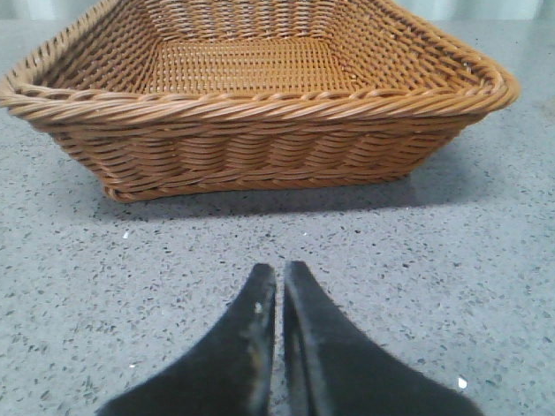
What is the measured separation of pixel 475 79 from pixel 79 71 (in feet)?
0.724

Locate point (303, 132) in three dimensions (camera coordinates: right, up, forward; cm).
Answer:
(1.2, 3.5, 19.8)

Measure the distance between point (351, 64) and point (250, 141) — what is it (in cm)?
20.6

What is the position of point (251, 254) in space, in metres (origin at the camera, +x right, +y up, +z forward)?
(-0.012, -0.021, 0.201)

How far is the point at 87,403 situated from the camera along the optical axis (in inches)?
5.61

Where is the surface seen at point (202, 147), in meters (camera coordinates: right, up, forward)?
(-0.035, 0.028, 0.203)

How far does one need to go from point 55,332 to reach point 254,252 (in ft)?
0.277

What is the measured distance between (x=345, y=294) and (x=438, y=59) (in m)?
0.164

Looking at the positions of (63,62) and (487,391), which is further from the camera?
(63,62)

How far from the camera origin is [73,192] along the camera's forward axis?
0.236m

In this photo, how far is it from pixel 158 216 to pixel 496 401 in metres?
0.163

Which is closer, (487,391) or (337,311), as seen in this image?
(337,311)

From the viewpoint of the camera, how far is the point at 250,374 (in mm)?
62

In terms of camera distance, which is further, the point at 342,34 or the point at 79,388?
the point at 342,34

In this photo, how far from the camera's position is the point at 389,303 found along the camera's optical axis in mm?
180

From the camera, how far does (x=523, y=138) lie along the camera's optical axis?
12.10 inches

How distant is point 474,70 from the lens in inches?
9.05

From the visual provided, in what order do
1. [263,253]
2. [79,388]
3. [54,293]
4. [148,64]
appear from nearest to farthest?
[79,388], [54,293], [263,253], [148,64]

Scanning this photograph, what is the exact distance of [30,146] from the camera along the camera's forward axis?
27.3 cm

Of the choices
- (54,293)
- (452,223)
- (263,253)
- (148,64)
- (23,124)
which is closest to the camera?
(54,293)

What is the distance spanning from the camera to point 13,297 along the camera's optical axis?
17.5 cm

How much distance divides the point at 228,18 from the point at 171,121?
318 mm

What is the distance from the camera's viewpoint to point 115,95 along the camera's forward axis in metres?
0.178
